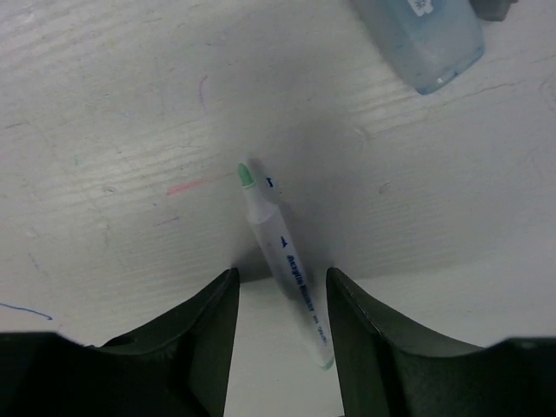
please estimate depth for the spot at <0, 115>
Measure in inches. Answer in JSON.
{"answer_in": 4.5}
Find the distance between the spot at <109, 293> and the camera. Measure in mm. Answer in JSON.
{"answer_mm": 155}
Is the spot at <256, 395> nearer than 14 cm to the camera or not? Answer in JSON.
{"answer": false}
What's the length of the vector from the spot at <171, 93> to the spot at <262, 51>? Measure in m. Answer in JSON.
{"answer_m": 0.033}
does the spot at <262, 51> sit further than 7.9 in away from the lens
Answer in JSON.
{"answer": false}
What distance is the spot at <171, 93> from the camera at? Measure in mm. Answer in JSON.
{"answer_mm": 112}
